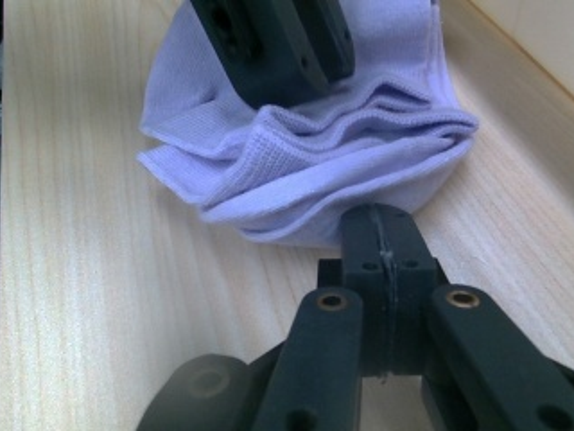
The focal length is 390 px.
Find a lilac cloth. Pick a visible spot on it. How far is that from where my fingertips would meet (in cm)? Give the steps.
Where the fingertips would meet: pixel (369, 238), depth ≈ 11.2 cm
Lilac cloth: pixel (273, 166), depth ≈ 8.7 cm
Forward = object depth - fingertip depth = 8.7 - 11.2 = -2.5 cm
Right of the fingertips ≈ -2.3 cm
Down from the fingertips ≈ -1.7 cm
Distance = √(forward² + right² + down²) = √((-2.5)² + (-2.3)² + (-1.7)²) = 3.8 cm
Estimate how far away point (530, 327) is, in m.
0.101
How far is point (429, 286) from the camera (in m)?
0.070
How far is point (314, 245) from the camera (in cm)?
10.5
